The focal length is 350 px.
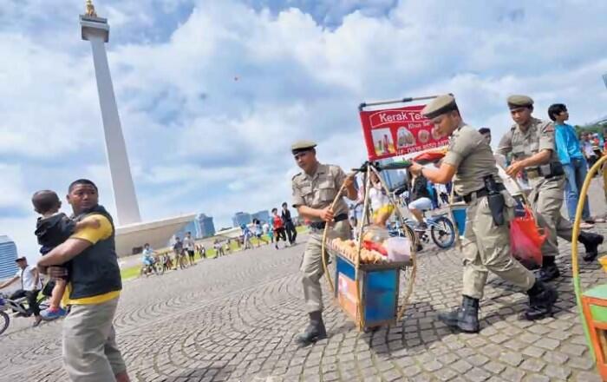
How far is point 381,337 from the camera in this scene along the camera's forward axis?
128 inches

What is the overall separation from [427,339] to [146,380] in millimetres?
2743

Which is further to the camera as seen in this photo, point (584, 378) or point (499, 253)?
point (499, 253)

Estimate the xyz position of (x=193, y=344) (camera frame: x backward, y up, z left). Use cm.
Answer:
(-430, -188, 135)

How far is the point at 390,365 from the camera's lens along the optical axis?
272 cm

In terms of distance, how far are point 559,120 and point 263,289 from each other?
5751mm

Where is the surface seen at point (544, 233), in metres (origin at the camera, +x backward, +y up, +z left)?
(-3.64, -0.44, -2.51)

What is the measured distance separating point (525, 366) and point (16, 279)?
11.4 meters

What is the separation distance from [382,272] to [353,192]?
962 millimetres

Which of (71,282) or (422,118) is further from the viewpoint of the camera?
(422,118)

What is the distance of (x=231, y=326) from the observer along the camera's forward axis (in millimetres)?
4750

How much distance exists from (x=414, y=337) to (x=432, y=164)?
1964 millimetres

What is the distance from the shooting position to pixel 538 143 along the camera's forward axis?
387 centimetres

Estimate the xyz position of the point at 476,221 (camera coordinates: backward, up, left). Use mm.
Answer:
(-2979, -262, -1474)

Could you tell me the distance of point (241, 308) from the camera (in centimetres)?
566

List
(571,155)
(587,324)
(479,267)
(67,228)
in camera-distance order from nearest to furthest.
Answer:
(587,324), (67,228), (479,267), (571,155)

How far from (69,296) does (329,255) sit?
7.45ft

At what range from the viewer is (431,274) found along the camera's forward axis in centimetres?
518

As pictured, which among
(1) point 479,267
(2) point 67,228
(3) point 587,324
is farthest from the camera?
(1) point 479,267

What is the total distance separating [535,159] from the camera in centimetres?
368

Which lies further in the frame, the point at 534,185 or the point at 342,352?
the point at 534,185

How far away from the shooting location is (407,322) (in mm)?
3496

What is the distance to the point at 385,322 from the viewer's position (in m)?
3.06
